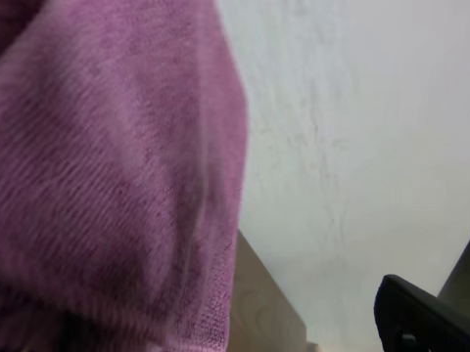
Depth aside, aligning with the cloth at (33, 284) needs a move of 4 centimetres to the left and 2 centimetres up.
